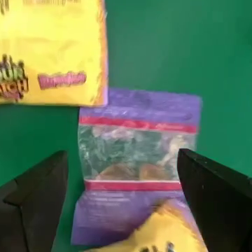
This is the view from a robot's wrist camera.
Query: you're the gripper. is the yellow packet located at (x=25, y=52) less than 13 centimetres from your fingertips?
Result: Yes.
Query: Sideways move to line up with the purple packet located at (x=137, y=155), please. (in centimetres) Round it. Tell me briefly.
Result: 1 centimetre to the right.
